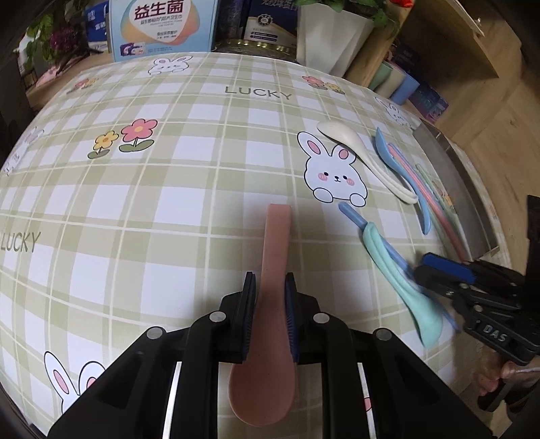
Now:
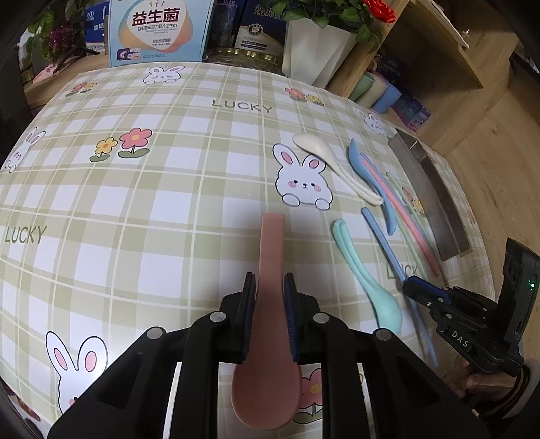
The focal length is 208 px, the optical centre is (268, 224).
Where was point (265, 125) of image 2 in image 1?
[285, 111]
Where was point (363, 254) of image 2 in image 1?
[402, 256]
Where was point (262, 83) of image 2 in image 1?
[278, 71]
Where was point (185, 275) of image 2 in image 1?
[199, 290]
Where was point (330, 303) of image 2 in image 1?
[371, 315]
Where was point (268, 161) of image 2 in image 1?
[293, 150]
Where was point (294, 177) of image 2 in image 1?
[324, 169]
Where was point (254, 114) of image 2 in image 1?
[273, 101]
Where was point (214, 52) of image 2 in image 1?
[223, 43]
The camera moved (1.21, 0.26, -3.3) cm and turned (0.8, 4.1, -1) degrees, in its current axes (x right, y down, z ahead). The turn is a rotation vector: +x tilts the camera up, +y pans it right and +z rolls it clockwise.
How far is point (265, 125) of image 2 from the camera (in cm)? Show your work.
In image 1: (285, 111)
Lens distortion: too large to triangulate
Estimated depth ≈ 26.6 cm
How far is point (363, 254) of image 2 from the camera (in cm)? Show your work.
In image 1: (402, 256)
Lens distortion: too large to triangulate
Estimated depth ≈ 21.2 cm
